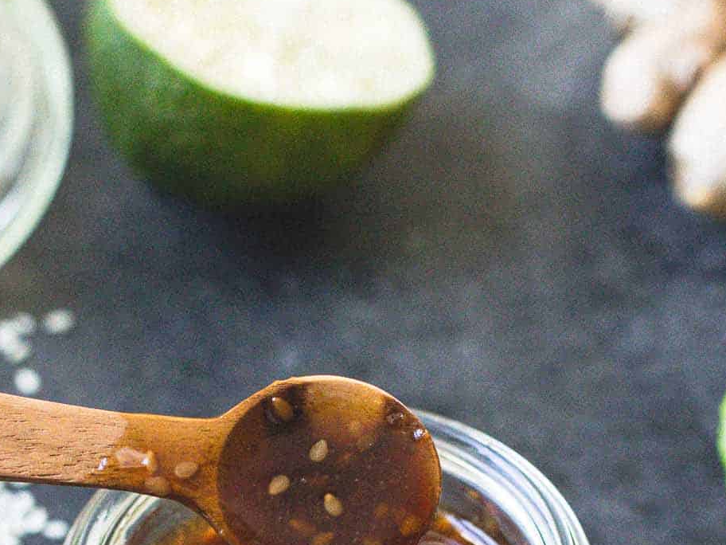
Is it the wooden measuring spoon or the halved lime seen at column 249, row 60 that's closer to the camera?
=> wooden measuring spoon
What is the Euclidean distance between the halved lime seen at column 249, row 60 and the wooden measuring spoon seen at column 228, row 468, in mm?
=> 116
